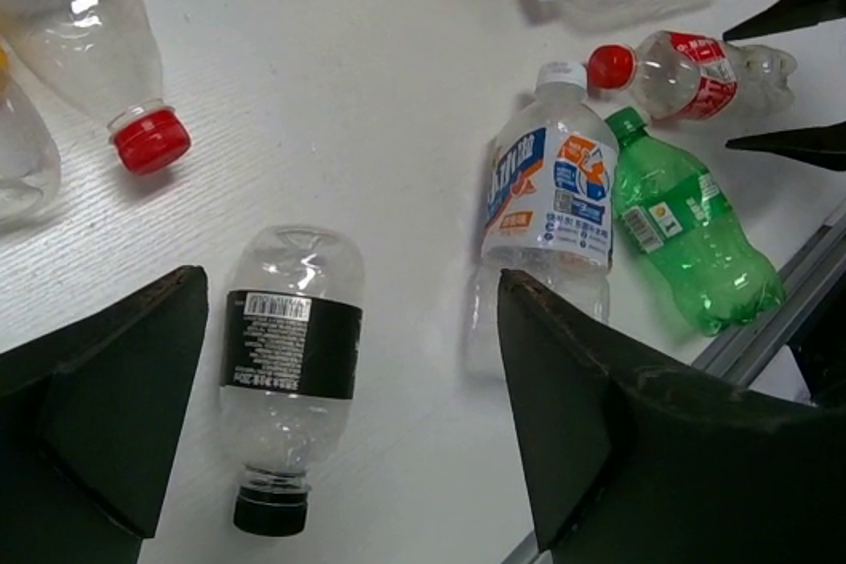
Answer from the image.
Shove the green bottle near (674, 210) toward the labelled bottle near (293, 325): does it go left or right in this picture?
left
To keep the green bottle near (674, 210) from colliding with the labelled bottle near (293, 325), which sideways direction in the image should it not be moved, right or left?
left
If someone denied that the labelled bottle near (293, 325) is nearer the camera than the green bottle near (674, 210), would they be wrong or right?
wrong
